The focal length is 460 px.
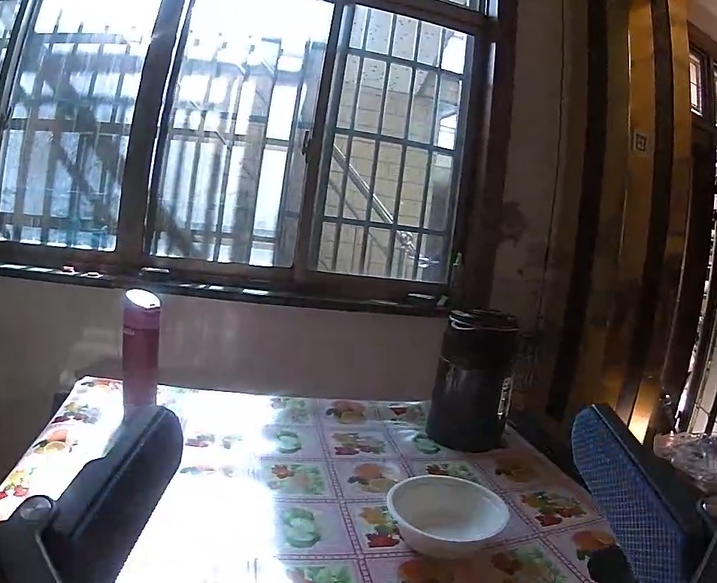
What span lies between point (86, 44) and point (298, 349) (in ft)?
4.612

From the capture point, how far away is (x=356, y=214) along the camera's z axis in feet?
5.997

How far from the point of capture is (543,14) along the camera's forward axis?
161.3cm

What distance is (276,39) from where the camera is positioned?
5.058 feet

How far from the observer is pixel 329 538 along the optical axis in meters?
0.510

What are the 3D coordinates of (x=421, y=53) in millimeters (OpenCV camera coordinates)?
(262, -1015, 1784)

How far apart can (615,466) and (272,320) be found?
4.866 feet

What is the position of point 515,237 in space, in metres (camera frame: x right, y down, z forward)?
(0.612, -0.209, 1.737)

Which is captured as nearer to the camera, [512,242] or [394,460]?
[394,460]

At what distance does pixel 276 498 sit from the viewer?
58.4cm

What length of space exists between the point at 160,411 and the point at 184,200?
1607mm

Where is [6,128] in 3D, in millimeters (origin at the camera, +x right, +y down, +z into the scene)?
(-1352, -599, 1309)

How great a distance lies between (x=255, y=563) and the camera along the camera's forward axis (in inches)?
17.42

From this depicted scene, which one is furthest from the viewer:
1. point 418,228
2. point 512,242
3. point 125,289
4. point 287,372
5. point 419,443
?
point 418,228

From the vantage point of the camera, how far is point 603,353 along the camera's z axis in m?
1.521

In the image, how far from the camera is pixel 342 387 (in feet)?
5.298

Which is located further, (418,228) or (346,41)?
(418,228)

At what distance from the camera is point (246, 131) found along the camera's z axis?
1577mm

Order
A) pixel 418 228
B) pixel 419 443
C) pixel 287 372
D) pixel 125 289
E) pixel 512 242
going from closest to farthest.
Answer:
pixel 419 443, pixel 125 289, pixel 287 372, pixel 512 242, pixel 418 228

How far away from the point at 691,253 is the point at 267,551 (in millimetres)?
2608

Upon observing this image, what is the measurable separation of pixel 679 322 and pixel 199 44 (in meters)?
2.734
